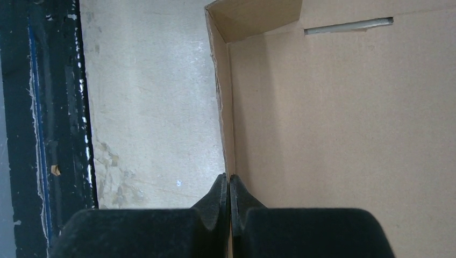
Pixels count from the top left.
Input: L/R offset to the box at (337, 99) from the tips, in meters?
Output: right: 0.081
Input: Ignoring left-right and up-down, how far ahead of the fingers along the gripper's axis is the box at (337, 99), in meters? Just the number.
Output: 0.054
